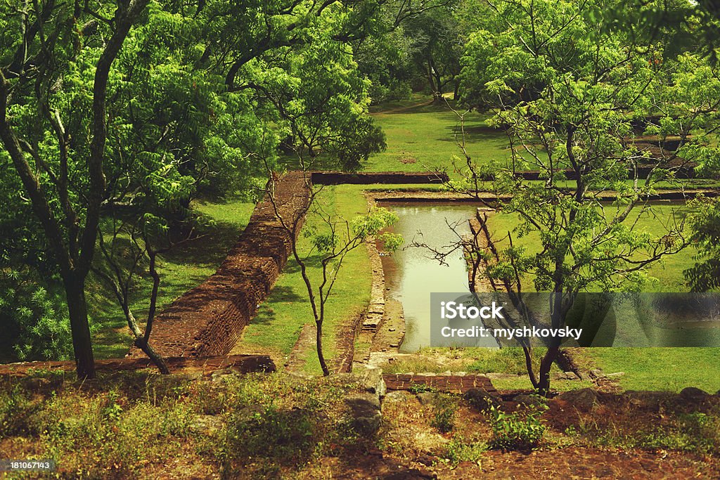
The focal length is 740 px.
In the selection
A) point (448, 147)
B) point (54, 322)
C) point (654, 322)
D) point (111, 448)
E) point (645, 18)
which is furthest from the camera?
point (448, 147)

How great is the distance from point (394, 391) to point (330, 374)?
0.83 meters

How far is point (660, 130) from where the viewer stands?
580 inches

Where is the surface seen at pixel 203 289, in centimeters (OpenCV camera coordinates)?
(-303, 97, 1440)

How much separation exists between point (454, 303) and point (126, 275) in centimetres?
759

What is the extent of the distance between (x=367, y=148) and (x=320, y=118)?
12931mm

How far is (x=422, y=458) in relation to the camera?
715 centimetres

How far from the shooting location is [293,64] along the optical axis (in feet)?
60.5

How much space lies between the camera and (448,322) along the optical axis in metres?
16.4

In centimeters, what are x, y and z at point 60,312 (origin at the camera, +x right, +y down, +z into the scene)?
(-513, 124, 1277)

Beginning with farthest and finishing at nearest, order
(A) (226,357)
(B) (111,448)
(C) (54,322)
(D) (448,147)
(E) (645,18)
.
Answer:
(D) (448,147)
(C) (54,322)
(A) (226,357)
(B) (111,448)
(E) (645,18)

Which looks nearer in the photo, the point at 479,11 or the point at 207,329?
the point at 207,329

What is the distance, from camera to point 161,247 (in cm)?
2005

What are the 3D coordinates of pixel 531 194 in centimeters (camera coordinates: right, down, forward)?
(263, -70, 1141)

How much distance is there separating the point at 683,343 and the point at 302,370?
7131mm

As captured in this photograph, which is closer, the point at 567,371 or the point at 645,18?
the point at 645,18

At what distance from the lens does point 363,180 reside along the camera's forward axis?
30172mm

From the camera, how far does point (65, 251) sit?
827cm

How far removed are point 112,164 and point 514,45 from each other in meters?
12.6

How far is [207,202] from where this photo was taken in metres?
24.8

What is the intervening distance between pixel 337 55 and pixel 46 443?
12677 millimetres

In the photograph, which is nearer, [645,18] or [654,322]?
[645,18]

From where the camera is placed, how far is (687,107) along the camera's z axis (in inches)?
563
